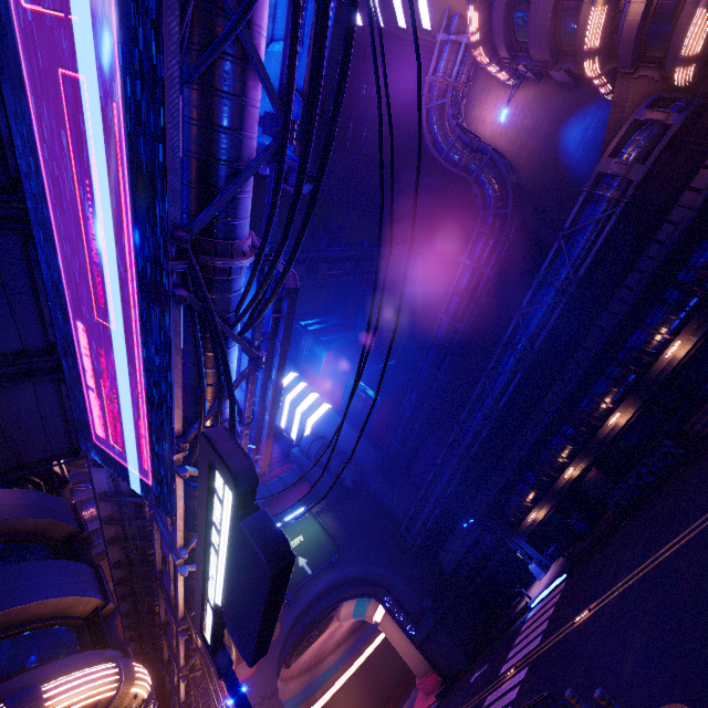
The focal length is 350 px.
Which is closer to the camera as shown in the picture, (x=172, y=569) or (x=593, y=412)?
(x=172, y=569)

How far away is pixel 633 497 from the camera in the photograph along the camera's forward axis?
19250 millimetres

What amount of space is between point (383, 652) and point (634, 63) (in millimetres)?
82889

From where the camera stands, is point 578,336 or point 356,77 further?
point 356,77

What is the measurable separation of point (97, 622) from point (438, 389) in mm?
28226

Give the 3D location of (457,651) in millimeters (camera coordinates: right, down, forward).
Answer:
(8615, 24739, 29484)

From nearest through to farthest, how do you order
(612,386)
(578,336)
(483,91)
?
(612,386)
(578,336)
(483,91)

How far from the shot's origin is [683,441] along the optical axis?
18.7 meters

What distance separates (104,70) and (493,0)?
2718 centimetres

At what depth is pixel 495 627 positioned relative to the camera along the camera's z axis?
1155 inches

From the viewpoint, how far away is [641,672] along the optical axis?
9.27 meters

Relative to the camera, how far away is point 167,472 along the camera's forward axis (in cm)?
935

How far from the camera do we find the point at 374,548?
1394 inches

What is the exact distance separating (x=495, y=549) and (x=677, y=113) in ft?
104

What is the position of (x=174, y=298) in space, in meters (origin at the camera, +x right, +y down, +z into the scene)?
(-3.35, -1.04, 6.60)

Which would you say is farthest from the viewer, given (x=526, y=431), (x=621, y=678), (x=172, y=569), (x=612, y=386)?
(x=526, y=431)

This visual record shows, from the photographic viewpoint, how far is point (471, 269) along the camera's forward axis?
28109 millimetres

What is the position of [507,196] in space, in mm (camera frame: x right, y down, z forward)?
(11213, -11536, 25906)

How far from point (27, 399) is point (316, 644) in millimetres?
50264

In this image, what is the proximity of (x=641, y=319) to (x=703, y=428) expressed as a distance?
6857mm

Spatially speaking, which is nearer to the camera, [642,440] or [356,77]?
[642,440]

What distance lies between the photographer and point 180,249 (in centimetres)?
633

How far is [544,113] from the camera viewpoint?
28250 mm
